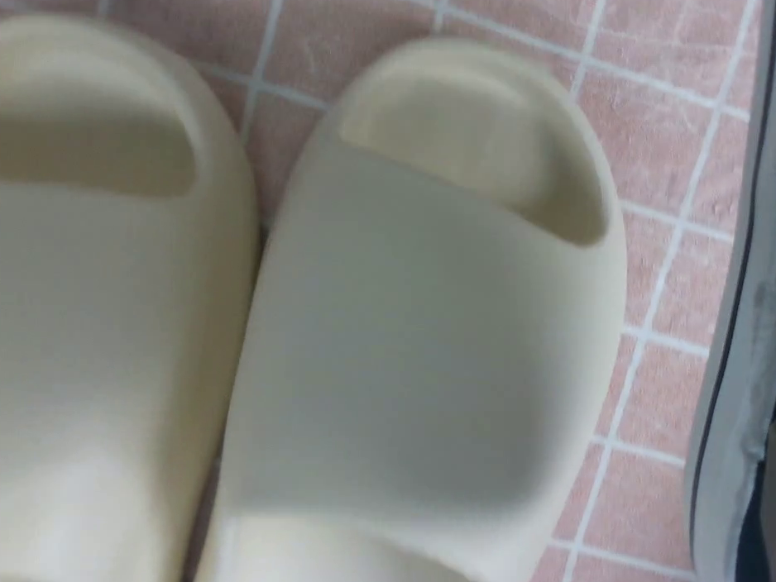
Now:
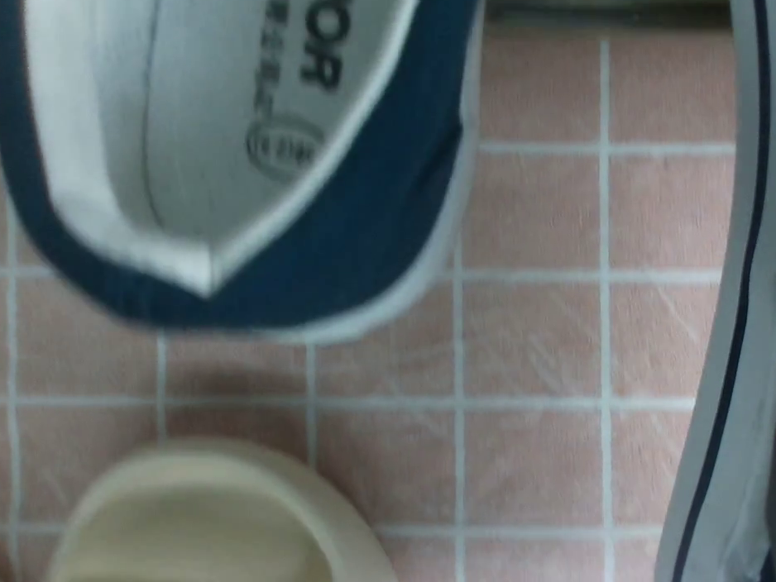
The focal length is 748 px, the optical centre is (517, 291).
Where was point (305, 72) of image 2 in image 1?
out of view
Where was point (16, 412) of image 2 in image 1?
out of view
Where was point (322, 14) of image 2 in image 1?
out of view
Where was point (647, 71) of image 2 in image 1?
out of view
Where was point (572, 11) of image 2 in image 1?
out of view
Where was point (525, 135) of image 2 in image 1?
out of view
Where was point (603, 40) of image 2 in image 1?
out of view
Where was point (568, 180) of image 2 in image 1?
out of view
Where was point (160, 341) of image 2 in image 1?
out of view
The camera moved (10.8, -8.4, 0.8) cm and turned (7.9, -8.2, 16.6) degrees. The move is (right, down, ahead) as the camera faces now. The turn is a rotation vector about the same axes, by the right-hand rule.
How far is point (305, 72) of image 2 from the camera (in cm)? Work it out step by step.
Same point in image 1: out of view, so can't triangulate
Estimated depth ≈ 14.8 cm
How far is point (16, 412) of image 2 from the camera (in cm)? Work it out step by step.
Same point in image 1: out of view, so can't triangulate
Estimated depth ≈ 25.1 cm
